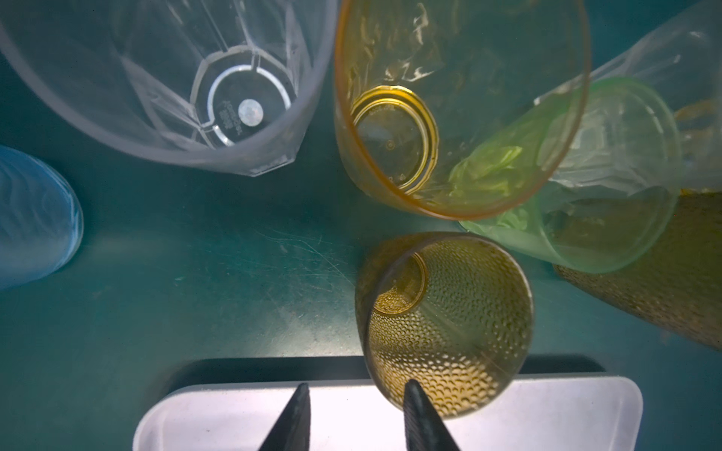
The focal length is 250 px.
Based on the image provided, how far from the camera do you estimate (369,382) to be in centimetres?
17.8

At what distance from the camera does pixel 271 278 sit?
6.39 inches

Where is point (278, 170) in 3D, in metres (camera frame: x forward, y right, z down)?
(0.155, -0.048, -0.043)

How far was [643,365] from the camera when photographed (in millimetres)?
223

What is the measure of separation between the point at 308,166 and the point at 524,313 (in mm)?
134

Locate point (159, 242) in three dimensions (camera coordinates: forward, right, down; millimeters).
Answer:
(149, -117, -2)

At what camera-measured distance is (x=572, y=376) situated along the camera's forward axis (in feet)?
0.678

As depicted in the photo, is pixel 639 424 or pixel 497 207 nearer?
pixel 497 207

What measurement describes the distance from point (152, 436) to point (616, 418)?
0.363m

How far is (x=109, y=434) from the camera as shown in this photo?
0.519ft

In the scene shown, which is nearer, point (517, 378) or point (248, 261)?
point (248, 261)

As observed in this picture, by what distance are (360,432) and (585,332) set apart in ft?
0.649

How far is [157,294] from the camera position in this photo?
0.153 m

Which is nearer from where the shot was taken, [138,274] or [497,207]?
[497,207]

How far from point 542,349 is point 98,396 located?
0.313 metres

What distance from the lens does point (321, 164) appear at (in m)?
0.158

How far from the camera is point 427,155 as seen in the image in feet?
0.536
